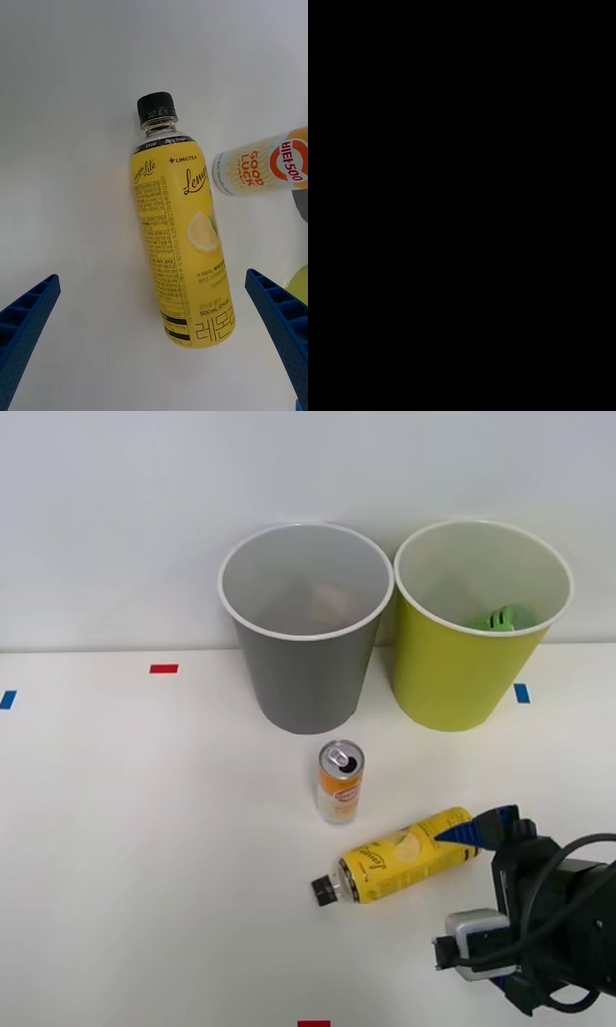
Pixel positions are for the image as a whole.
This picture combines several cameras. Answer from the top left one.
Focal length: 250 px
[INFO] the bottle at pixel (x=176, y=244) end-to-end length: 20.4 cm
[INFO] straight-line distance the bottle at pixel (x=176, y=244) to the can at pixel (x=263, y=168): 10.6 cm
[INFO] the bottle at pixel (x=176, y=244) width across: 6.1 cm
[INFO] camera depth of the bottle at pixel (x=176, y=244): 19.0 cm
